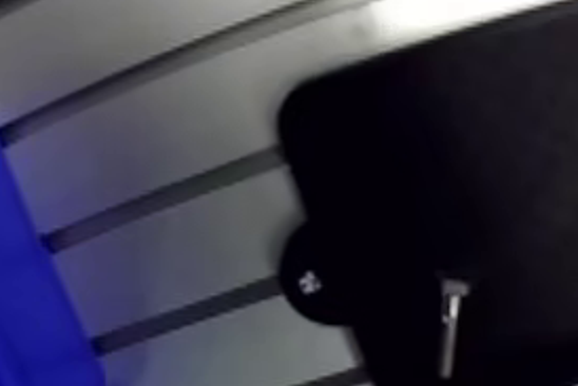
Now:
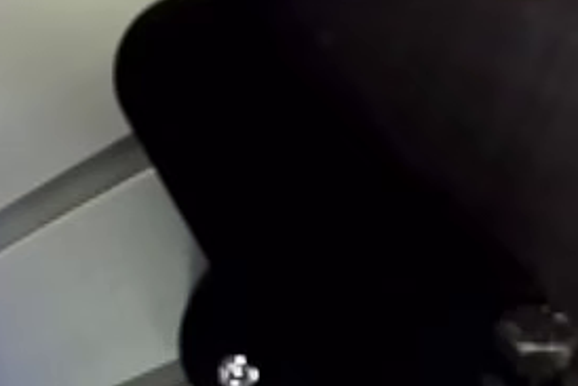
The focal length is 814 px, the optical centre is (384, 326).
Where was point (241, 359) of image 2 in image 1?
[311, 274]
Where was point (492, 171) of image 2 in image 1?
[457, 188]
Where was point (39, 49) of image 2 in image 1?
[228, 95]
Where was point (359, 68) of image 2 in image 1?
[395, 128]
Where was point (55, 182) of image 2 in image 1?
[222, 168]
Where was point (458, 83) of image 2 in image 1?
[444, 141]
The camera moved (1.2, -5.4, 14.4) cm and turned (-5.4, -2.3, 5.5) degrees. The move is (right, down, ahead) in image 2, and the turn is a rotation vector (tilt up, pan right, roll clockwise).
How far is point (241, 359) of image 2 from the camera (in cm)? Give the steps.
Match in image 1: (311, 274)
Lens distortion: small
With the camera's turn undone = (311, 274) rotated by (5.4, 2.3, -5.5) degrees = (335, 202)
Shift in y = 202 − 359 = -157 px
Pixels from centre = 202 − 326 = -124 px
Depth = (focal length × move down − pixels from centre × move ahead) ÷ shift = (814 × (-5.4) − (-124) × 14.4) ÷ (-157) = (-4395.6 − (-1785.6)) ÷ (-157) = -2610 ÷ (-157) = 16.6 cm
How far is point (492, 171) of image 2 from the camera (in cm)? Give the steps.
Match in image 1: (457, 188)
Lens distortion: small
With the camera's turn undone = (457, 188) rotated by (5.4, 2.3, -5.5) degrees = (474, 99)
Shift in y = 99 − 171 = -72 px
Pixels from centre = 99 − 326 = -227 px
Depth = (focal length × move down − pixels from centre × move ahead) ÷ shift = (814 × (-5.4) − (-227) × 14.4) ÷ (-72) = (-4395.6 − (-3268.8)) ÷ (-72) = -1126.8 ÷ (-72) = 15.6 cm
